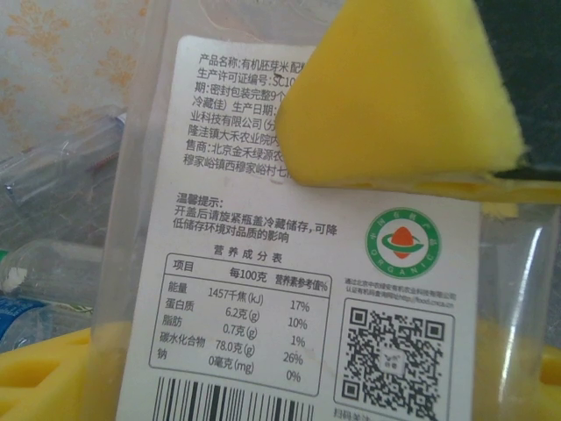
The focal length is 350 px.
From where the picture was taken, the surface at column 83, row 191 is about 441mm away.
The distance of the surface at column 83, row 191 from the surface at column 256, row 247 is about 449mm.
From the lens, the surface at column 256, row 247 is about 65mm away.
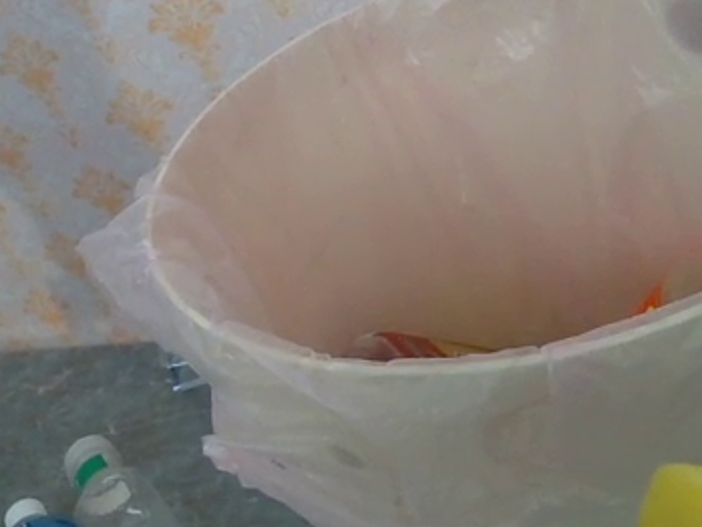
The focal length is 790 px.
From where the picture was taken, the surface at column 194, row 208 is about 320mm away.
The distance of the surface at column 487, row 417 from the surface at column 425, row 67 is about 247mm.
From the lens, the surface at column 542, row 147 is about 420mm away.
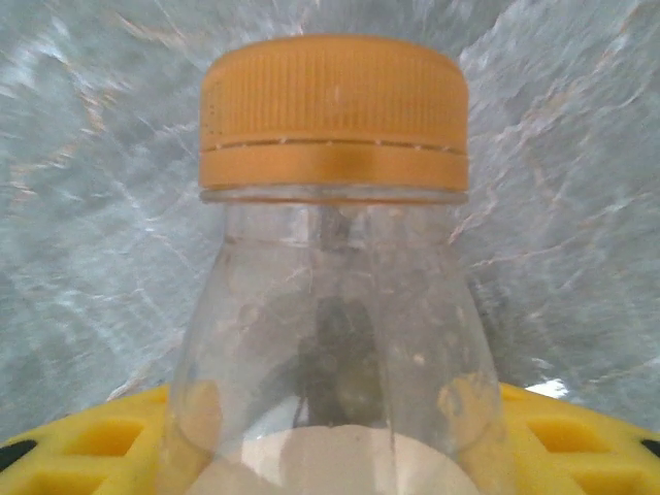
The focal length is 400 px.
From where the picture was taken, the surface at column 594, row 309 is about 99mm away.
The distance of the surface at column 41, row 195 from the surface at column 57, row 435 is about 79mm.
From the lens, the surface at column 607, row 245 is about 97mm away.
